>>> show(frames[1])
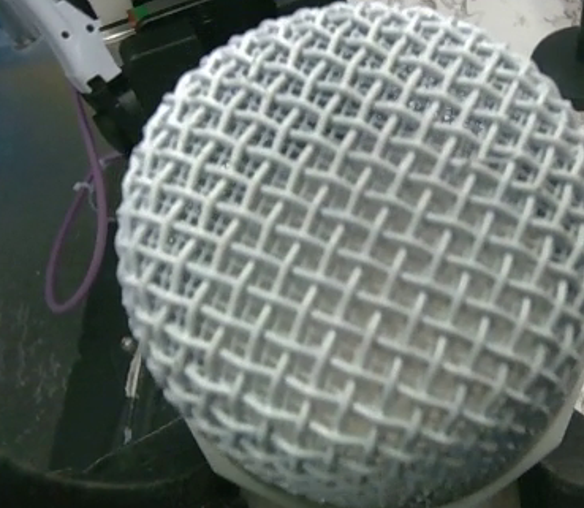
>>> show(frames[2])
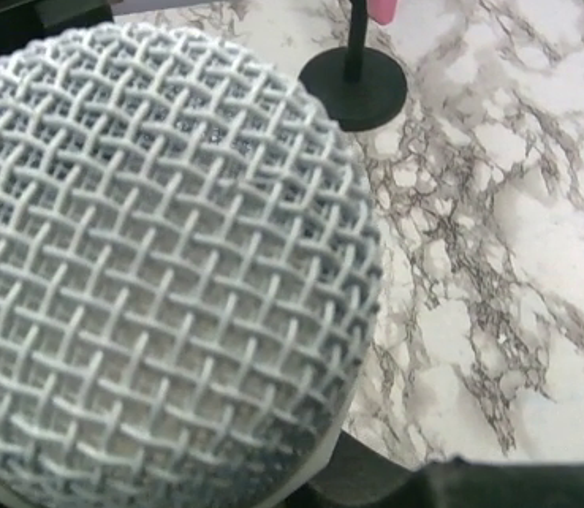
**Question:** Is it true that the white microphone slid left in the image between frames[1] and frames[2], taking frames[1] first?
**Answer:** yes

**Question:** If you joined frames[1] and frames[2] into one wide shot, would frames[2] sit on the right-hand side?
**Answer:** yes

